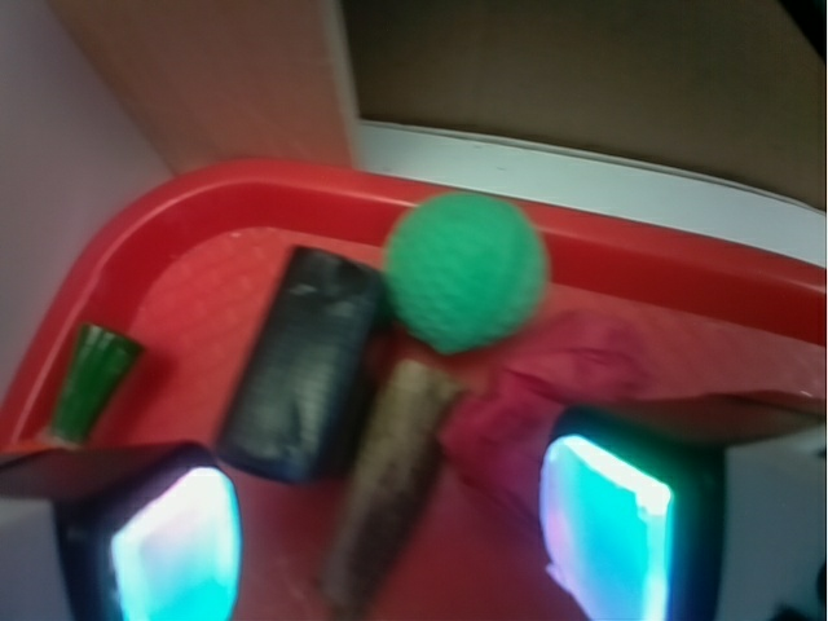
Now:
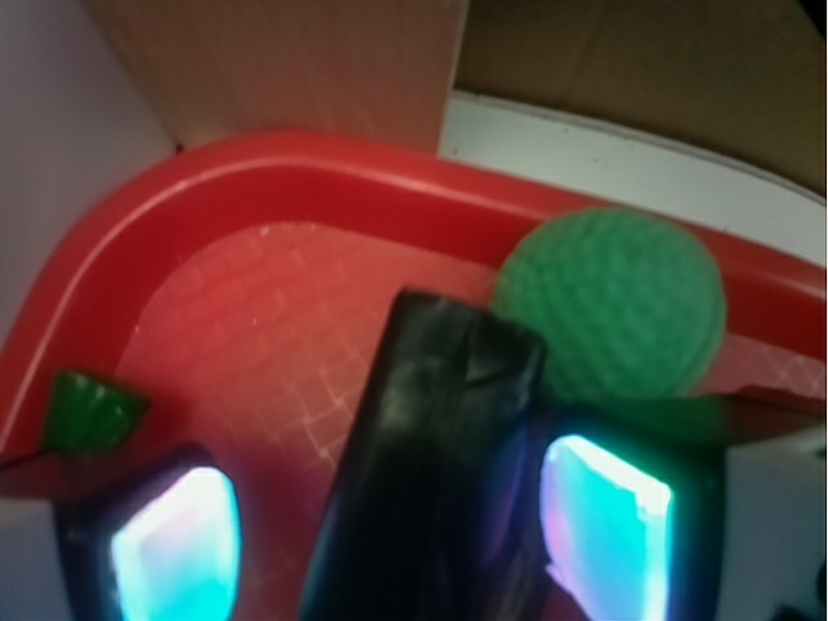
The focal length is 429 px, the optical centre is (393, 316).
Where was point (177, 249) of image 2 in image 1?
[172, 249]
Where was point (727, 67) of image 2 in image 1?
[590, 80]
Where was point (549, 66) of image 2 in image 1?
[453, 97]
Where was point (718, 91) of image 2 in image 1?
[590, 100]
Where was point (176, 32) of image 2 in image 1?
[164, 96]
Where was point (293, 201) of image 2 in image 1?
[254, 210]
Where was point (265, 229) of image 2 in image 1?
[237, 233]
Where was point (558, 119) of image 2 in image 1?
[471, 138]
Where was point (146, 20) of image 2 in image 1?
[144, 89]
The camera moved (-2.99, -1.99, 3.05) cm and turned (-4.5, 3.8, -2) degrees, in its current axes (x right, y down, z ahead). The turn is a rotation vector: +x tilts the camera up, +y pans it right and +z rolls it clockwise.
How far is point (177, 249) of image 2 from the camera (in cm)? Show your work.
Match in image 1: (172, 249)
Lens distortion: small
With the camera's turn undone = (172, 249) rotated by (4.5, -3.8, 2) degrees = (134, 202)
Parallax in y = 202 − 249 = -47 px
Pixels from centre = 202 − 316 = -114 px
Depth = (focal length × move down − pixels from centre × move ahead) / parallax = (429 × (-1.99) − (-114) × 3.05) / (-47) = (-853.71 − (-347.7)) / (-47) = -506.01 / (-47) = 10.8 cm
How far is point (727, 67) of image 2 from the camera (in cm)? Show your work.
Match in image 1: (590, 80)
Lens distortion: too large to triangulate
Depth ≈ 10.3 cm
